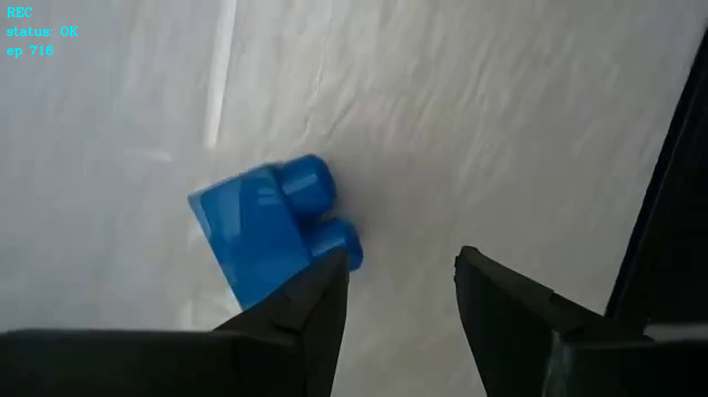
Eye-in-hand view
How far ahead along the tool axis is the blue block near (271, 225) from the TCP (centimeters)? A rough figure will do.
4 cm
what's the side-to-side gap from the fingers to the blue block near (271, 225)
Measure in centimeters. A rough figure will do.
5 cm left
